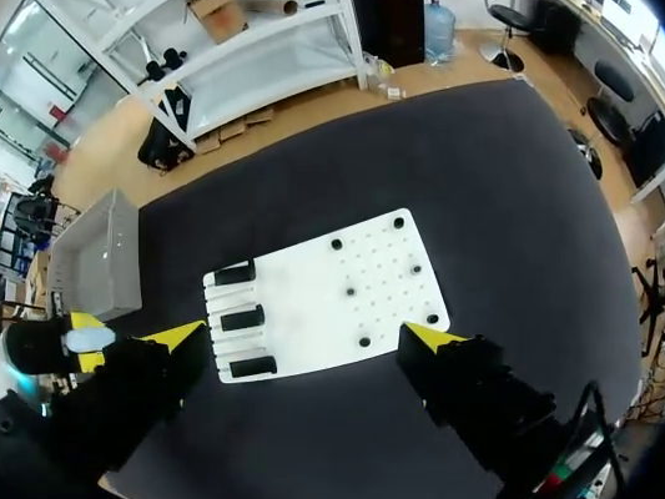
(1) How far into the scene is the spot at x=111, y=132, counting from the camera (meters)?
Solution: 1.939 m.
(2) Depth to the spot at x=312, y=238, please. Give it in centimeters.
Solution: 34.0 cm.
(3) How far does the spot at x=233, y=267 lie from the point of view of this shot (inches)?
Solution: 12.7 in.
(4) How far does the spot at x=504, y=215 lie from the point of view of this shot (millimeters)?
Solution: 299 mm.
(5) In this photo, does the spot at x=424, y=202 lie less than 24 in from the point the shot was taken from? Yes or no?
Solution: Yes.
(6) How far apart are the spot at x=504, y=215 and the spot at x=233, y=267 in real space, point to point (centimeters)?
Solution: 36.6 cm.
